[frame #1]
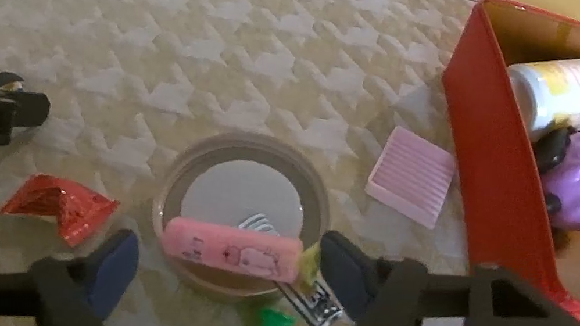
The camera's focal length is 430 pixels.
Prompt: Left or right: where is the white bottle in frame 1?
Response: right

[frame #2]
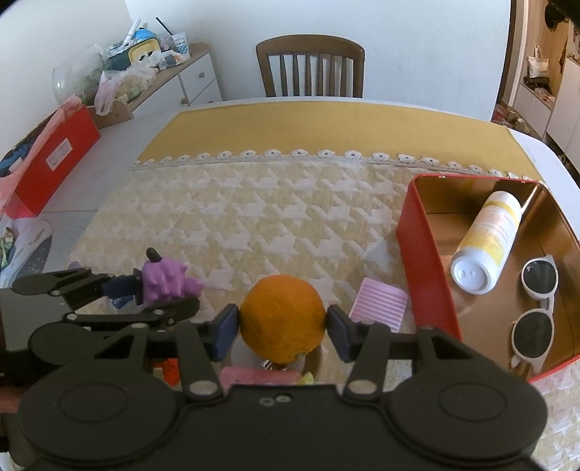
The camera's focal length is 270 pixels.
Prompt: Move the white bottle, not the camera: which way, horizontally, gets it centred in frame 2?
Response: left

